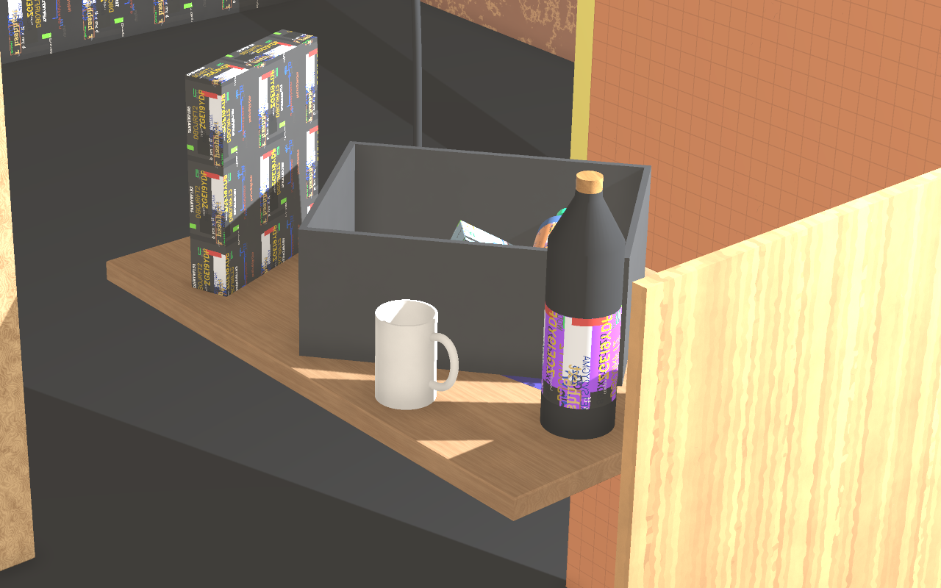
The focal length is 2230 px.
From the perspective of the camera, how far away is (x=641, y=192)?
2.809 meters

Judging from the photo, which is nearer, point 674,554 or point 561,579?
point 674,554

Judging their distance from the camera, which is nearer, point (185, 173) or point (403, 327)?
point (403, 327)

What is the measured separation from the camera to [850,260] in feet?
7.850

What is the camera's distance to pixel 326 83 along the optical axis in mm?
6272

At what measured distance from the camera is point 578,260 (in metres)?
2.479

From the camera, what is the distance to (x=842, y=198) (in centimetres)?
319.8

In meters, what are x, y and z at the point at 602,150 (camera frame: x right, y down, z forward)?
(0.211, -0.230, 3.556)

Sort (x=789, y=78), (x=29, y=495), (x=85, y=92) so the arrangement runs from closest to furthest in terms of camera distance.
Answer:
(x=789, y=78) < (x=29, y=495) < (x=85, y=92)

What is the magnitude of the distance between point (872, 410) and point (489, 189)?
2.147 feet

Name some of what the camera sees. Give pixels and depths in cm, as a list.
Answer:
- bottle (582,316): 250.7 cm
- mug (409,355): 259.9 cm

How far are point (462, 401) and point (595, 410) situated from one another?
0.584ft

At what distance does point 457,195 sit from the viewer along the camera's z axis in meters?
2.946

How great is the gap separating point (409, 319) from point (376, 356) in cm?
6.5

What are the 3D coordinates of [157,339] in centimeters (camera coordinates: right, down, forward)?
(-67.2, 9.7, 478.4)

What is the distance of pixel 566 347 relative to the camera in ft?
8.294

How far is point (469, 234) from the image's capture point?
2.752m

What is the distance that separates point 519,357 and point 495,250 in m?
0.143
